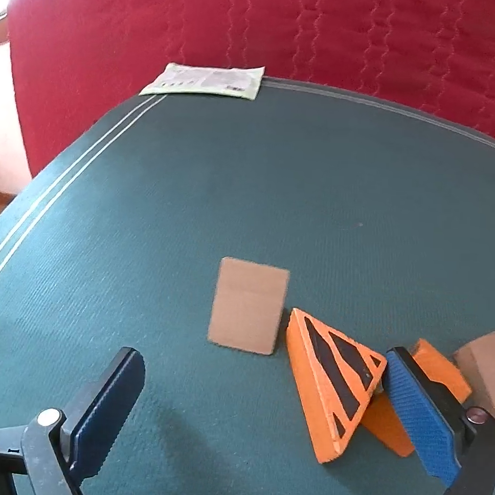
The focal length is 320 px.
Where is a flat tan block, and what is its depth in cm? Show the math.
Position in the image: (248, 306)
Endpoints: (238, 349), (256, 263)
Span in the image = sqrt((256 - 238)**2 + (349 - 263)**2) = 88 px
Real span ~ 4.0 cm
Distance from the camera = focal length * real span / span in the image = 320 * 4.0 / 88 = 14.5 cm
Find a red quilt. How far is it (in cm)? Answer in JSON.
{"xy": [365, 4], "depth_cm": 31.1}
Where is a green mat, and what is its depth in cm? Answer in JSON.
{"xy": [186, 208], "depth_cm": 20.1}
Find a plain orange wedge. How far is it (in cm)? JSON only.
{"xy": [437, 367], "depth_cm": 11.0}
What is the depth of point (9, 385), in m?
0.111
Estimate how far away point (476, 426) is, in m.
0.060
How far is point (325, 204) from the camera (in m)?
0.215
